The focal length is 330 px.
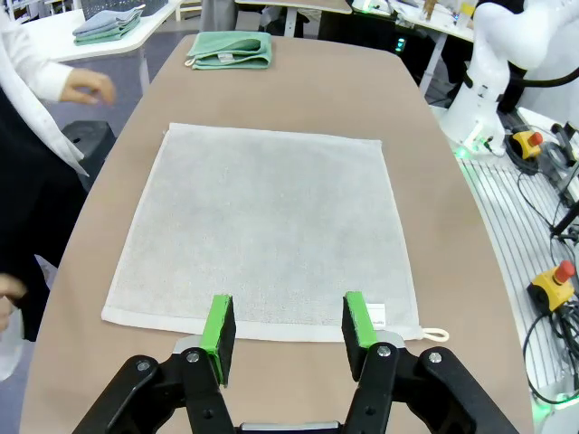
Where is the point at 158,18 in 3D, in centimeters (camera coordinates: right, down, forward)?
(-43.4, -68.5, 88.9)

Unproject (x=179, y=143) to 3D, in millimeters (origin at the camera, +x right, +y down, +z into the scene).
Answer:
(-172, -126, 489)

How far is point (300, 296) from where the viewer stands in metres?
0.36

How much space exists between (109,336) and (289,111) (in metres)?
0.46

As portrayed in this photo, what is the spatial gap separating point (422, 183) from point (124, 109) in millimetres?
2113

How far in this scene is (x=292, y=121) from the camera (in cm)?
55.1

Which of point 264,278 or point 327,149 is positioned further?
point 327,149

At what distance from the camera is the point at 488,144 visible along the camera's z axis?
0.76 m

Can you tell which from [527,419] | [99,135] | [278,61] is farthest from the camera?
[99,135]

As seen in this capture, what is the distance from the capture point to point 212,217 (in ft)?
1.34

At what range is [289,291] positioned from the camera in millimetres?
359

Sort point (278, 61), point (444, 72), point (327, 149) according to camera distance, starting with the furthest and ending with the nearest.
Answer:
point (444, 72) > point (278, 61) > point (327, 149)

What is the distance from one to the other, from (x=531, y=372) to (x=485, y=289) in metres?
0.27

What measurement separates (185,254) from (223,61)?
47.9 cm

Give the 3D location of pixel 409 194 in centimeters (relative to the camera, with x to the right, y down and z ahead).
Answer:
(18.3, -4.3, 47.4)

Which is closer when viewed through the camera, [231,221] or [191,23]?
[231,221]

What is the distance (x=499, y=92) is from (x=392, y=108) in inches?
13.15

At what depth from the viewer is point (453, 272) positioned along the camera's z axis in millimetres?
396

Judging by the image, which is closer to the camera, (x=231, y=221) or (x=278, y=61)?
(x=231, y=221)

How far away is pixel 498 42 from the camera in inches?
22.35

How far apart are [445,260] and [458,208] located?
112 millimetres

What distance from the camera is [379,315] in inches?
13.81

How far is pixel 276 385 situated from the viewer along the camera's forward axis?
0.968ft
